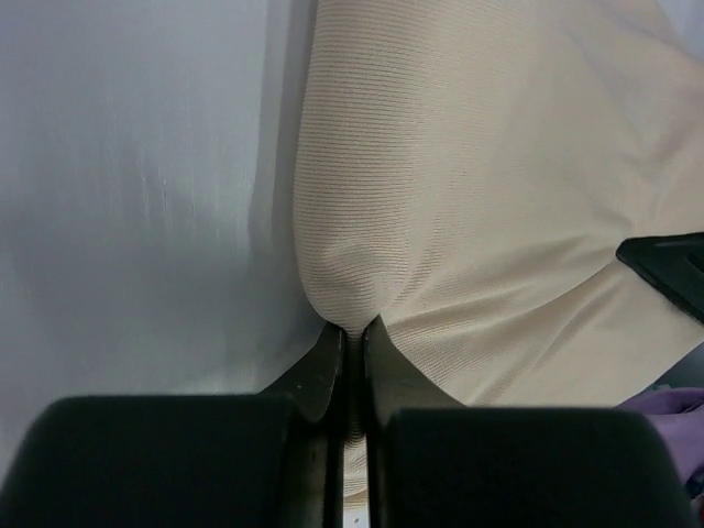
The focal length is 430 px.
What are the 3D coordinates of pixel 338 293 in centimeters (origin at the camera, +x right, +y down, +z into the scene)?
(-0.6, 0.8, 13.0)

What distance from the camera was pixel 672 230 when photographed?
0.895 feet

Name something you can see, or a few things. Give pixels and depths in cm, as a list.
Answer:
- fabric [484,198]: 17.0 cm

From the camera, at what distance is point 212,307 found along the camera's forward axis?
121mm

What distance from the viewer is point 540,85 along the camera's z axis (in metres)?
0.174

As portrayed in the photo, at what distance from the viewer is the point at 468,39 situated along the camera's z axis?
0.139 metres

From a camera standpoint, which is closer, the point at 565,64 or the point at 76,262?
the point at 76,262

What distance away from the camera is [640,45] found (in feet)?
0.690

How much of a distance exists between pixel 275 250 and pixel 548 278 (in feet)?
0.465

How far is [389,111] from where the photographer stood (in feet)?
0.404

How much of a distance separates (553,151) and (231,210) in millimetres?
147

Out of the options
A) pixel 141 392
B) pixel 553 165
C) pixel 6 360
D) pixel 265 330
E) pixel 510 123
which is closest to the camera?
pixel 6 360

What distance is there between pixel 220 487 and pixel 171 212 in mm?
88

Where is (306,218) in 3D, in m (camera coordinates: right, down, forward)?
(-0.015, -0.014, 0.125)

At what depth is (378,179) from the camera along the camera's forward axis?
12.6 cm

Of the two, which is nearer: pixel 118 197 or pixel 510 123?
pixel 118 197

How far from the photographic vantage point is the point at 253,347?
0.135m

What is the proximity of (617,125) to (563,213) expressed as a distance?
58 millimetres
